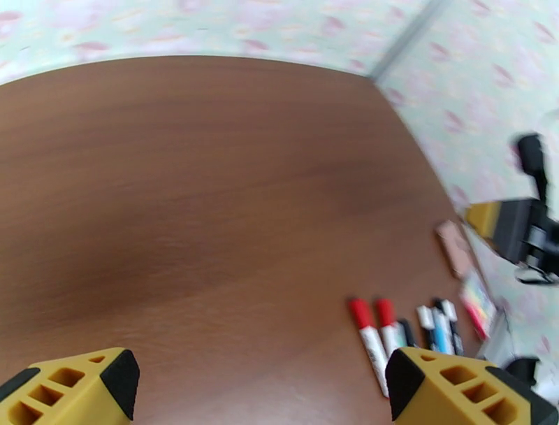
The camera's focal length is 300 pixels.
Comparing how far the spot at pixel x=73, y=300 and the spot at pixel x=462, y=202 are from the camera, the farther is the spot at pixel x=462, y=202.
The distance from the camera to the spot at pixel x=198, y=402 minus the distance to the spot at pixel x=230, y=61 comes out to -23.6 cm.
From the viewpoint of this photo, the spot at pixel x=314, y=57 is 60.1 cm away.
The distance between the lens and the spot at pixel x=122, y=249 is 25.9 cm.
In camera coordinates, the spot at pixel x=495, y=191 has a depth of 53.6 cm.
